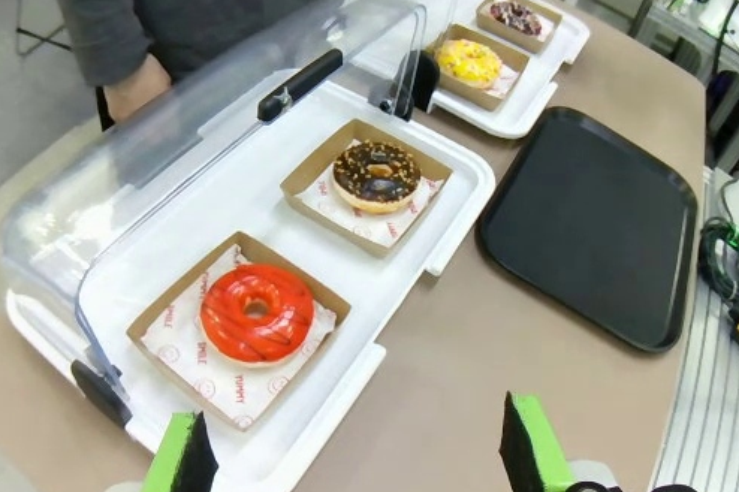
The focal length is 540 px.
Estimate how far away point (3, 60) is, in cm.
207.4
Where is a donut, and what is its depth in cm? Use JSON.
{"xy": [258, 308], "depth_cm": 45.0}
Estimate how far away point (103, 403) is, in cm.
36.7
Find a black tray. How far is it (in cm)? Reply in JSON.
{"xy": [587, 219], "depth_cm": 60.5}
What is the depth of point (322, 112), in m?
0.64
